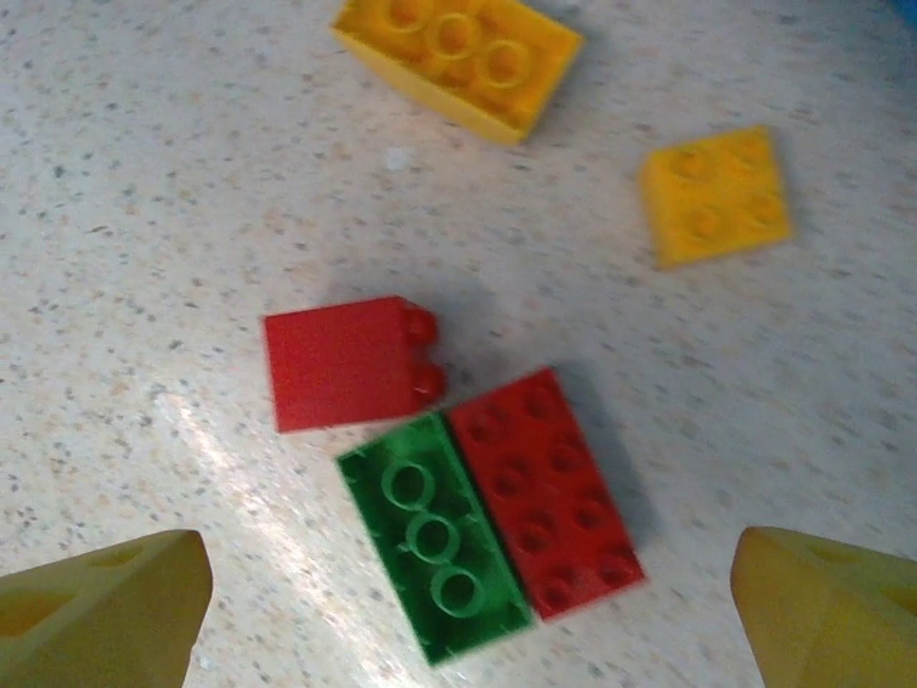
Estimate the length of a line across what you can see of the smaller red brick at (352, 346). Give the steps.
Actual span: about 3.1 cm
Edge pixels: (346, 304), (364, 421)
Span in pixels = sqrt((364 - 346)^2 + (421 - 304)^2) = 118 px
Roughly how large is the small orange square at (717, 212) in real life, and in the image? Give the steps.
Actual span: about 3.2 cm
Edge pixels: (700, 140), (727, 254)
Span in pixels = sqrt((727 - 700)^2 + (254 - 140)^2) = 117 px
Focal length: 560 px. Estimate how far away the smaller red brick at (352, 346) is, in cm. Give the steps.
Depth = focal length * actual span / span in pixels = 560 * 3.1 / 118 = 14.7 cm
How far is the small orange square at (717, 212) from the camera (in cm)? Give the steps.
Depth = focal length * actual span / span in pixels = 560 * 3.2 / 117 = 15.3 cm
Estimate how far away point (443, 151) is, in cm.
17.6
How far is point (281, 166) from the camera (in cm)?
18.1
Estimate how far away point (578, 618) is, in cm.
17.0
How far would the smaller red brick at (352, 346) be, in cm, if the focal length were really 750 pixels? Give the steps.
Depth = focal length * actual span / span in pixels = 750 * 3.1 / 118 = 19.7 cm
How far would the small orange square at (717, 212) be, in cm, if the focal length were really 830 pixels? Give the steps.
Depth = focal length * actual span / span in pixels = 830 * 3.2 / 117 = 22.7 cm
